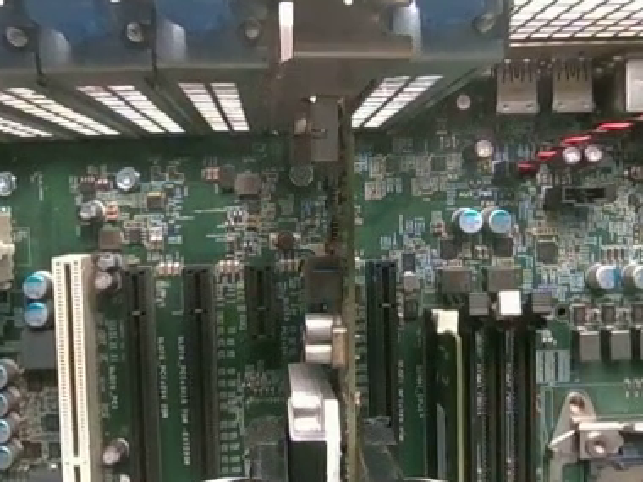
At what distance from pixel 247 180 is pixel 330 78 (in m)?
0.094

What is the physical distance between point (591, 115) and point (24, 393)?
0.210 m

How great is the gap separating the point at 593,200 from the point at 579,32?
57 millimetres

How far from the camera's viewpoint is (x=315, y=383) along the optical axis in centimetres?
16.4

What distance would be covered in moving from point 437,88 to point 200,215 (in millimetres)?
103

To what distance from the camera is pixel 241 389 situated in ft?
0.741

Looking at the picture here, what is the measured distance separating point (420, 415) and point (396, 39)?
0.149 meters

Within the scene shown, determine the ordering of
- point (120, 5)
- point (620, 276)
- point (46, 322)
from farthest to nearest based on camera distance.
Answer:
point (620, 276) > point (46, 322) > point (120, 5)

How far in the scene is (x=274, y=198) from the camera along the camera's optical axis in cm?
22.4

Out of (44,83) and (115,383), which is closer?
(44,83)

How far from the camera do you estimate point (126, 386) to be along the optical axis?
0.731 feet

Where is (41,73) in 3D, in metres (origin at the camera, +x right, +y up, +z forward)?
(-0.049, 0.029, 0.114)

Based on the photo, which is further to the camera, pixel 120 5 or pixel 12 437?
pixel 12 437

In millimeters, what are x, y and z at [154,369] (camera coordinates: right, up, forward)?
(-56, -43, 221)

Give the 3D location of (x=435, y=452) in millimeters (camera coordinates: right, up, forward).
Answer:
(38, -71, 227)

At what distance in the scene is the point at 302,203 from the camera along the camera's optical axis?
225 mm

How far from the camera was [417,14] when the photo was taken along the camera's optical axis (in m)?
0.115

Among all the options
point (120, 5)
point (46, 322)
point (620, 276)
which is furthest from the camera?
point (620, 276)

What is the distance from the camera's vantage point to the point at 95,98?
141 mm

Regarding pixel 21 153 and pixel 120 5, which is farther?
pixel 21 153

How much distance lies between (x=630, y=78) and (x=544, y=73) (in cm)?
2.5

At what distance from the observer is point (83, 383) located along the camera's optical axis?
0.209 m

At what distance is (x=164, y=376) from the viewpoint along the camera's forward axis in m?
0.224
